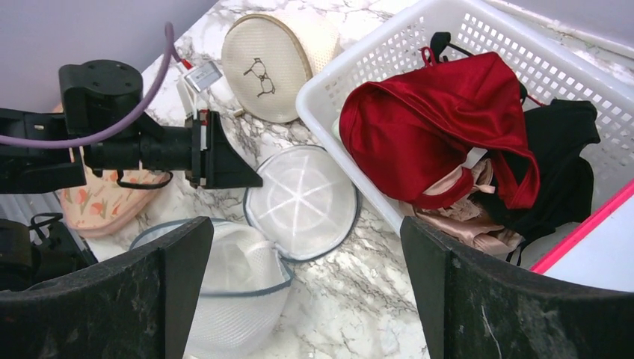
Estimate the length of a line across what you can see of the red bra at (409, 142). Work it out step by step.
Physical span: about 17.3 cm
Edges: (347, 151), (524, 128)
Span in the image = sqrt((524 - 347)^2 + (151 - 128)^2) = 178 px
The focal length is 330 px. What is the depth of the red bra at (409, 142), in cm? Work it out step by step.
Depth = focal length * physical span / span in the image = 330 * 17.3 / 178 = 32.1 cm
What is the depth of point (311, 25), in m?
0.464
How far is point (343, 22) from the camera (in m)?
0.579
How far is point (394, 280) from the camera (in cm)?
39.5
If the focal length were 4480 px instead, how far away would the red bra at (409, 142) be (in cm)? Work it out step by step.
Depth = focal length * physical span / span in the image = 4480 * 17.3 / 178 = 435.4 cm
